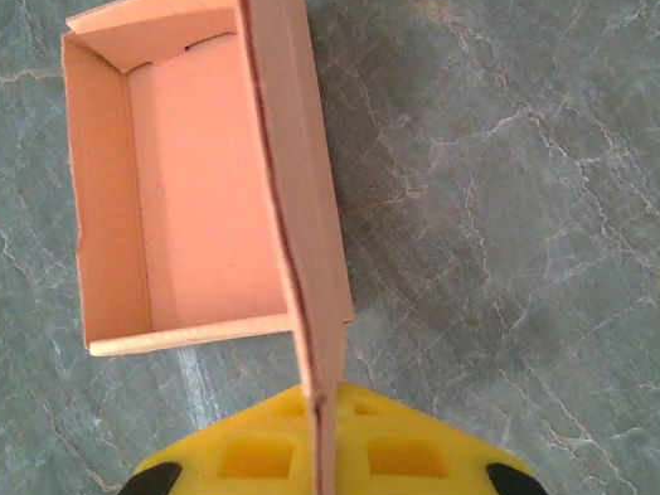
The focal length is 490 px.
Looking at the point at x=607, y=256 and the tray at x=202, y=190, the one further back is the tray at x=202, y=190.
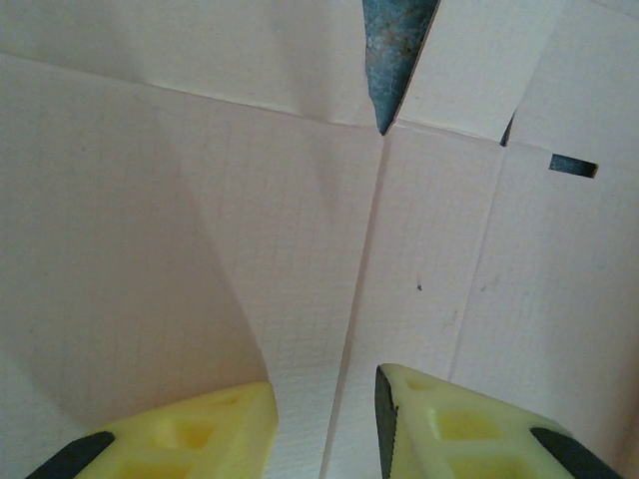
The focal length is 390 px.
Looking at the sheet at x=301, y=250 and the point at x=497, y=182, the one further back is the point at x=497, y=182.
